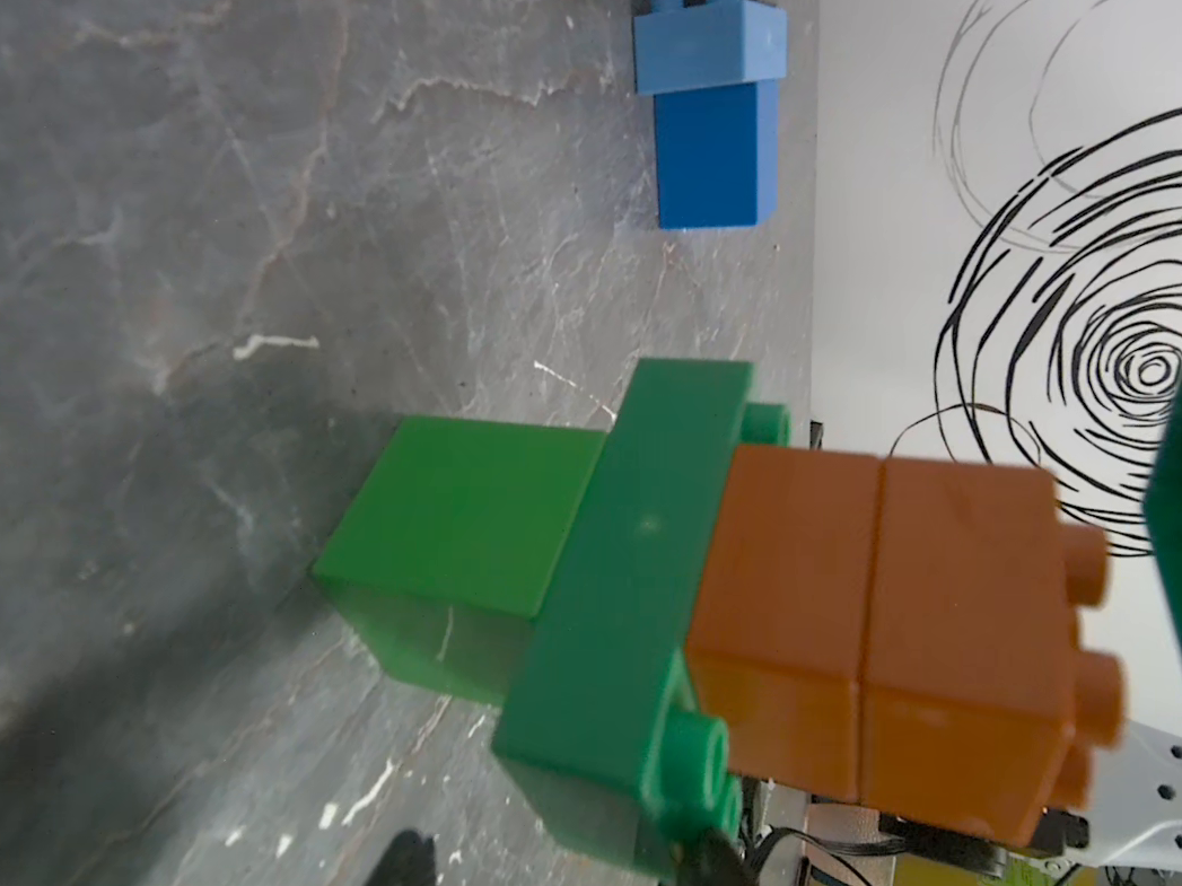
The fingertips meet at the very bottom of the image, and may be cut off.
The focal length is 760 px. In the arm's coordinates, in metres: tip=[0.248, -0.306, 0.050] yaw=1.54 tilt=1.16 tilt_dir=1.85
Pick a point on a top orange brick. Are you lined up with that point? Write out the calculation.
Top orange brick: pixel (966, 639)
Where the gripper would land if lowered vertically: (553, 860)
Error right in the image ≈ 0.011 m
Error up in the image ≈ 0.031 m
Image right, in the arm's axes = (cos(yaw), sin(yaw)) = (cos(1.54), sin(1.54)) = (0.031, 1.000)
Image up, in the arm's axes = (-sin(yaw), cos(yaw)) = (-1.000, 0.031)
Move = error right × image right + error up × image up = 0.011 × (0.031, 1.000) + 0.031 × (-1.000, 0.031) = (-0.031, 0.012) m
Target = tip + move = (0.248, -0.306) + (-0.031, 0.012) = (0.217, -0.294) m
Distance to move = √((-0.031)² + 0.012²) = 0.033 m
Lined up (within 0.02 m)? 0.033 ≥ 0.02, so no
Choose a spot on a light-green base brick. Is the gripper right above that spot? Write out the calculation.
Light-green base brick: pixel (463, 522)
Where the gripper would land if lowered vertically: (553, 860)
Error right in the image ≈ 0.015 m (measured parallel to the ground, though from here the point appears left of the landing spot)
Error up in the image ≈ 0.035 m
Image right, in the arm's axes = (cos(yaw), sin(yaw)) = (cos(1.54), sin(1.54)) = (0.031, 1.000)
Image up, in the arm's axes = (-sin(yaw), cos(yaw)) = (-1.000, 0.031)
Move = error right × image right + error up × image up = 0.015 × (0.031, 1.000) + 0.035 × (-1.000, 0.031) = (-0.035, 0.016) m
Target = tip + move = (0.248, -0.306) + (-0.035, 0.016) = (0.213, -0.290) m
Distance to move = √((-0.035)² + 0.016²) = 0.038 m
Lined up (within 0.02 m)? 0.038 ≥ 0.02, so no
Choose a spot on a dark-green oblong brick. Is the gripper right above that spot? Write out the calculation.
Dark-green oblong brick: pixel (633, 589)
Where the gripper would land if lowered vertically: (553, 860)
Error right in the image ≈ 0.008 m
Error up in the image ≈ 0.032 m
Image right, in the arm's axes = (cos(yaw), sin(yaw)) = (cos(1.54), sin(1.54)) = (0.031, 1.000)
Image up, in the arm's axes = (-sin(yaw), cos(yaw)) = (-1.000, 0.031)
Move = error right × image right + error up × image up = 0.008 × (0.031, 1.000) + 0.032 × (-1.000, 0.031) = (-0.032, 0.009) m
Target = tip + move = (0.248, -0.306) + (-0.032, 0.009) = (0.216, -0.297) m
Distance to move = √((-0.032)² + 0.009²) = 0.033 m
Lined up (within 0.02 m)? 0.033 ≥ 0.02, so no
